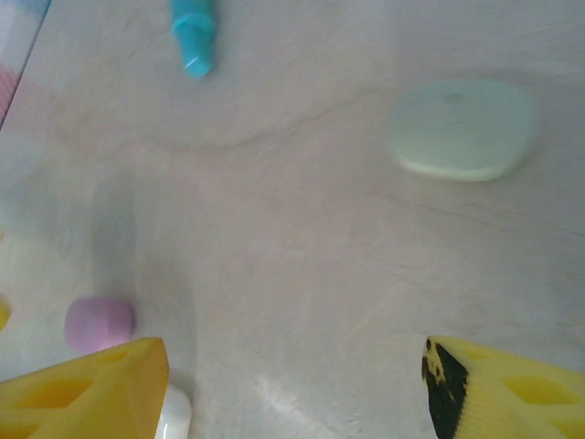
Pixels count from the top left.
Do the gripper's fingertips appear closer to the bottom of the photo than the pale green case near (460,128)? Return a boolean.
true
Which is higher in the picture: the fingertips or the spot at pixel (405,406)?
the fingertips
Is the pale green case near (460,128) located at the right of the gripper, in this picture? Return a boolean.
true
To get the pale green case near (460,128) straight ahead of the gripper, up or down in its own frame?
up
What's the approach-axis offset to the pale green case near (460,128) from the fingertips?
81 millimetres
